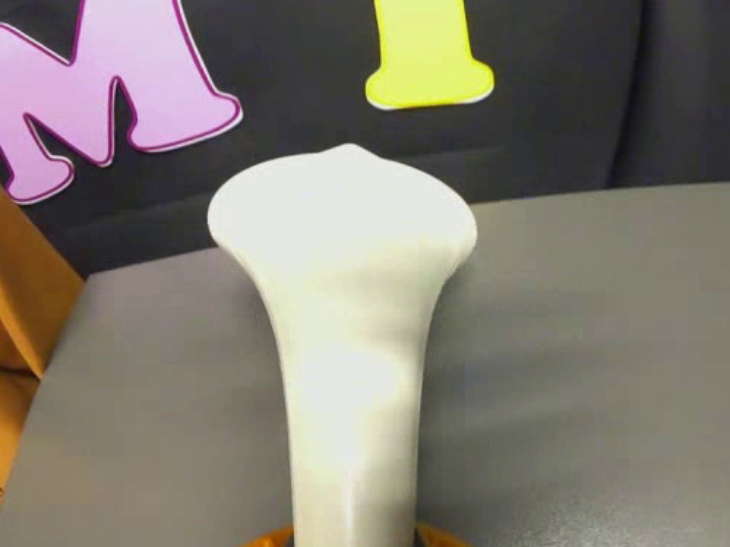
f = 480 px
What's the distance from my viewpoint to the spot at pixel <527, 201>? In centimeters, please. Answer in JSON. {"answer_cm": 29.8}
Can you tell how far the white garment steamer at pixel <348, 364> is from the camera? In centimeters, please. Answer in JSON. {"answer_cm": 13.9}
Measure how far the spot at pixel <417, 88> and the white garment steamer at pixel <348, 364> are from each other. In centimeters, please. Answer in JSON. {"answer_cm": 54.1}
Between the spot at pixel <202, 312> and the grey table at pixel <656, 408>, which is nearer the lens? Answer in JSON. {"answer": "grey table at pixel <656, 408>"}
